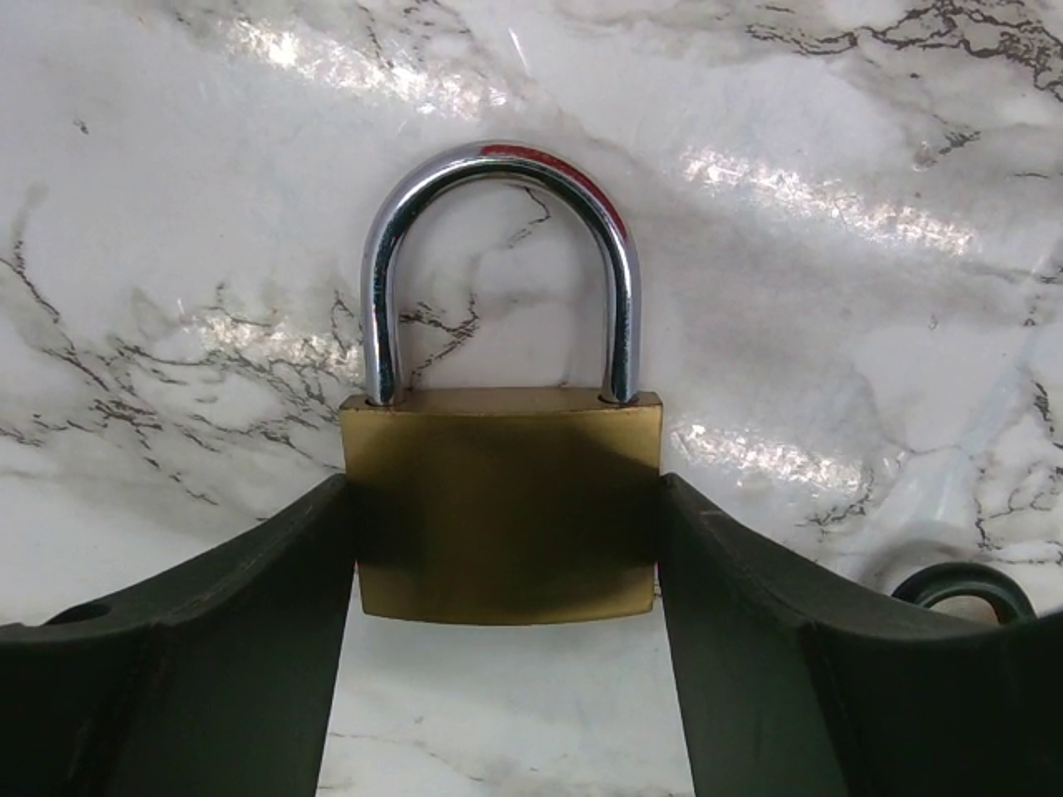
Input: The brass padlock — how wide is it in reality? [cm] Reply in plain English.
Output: Roughly 5.7 cm.
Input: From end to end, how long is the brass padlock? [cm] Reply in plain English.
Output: It measures roughly 10.2 cm.
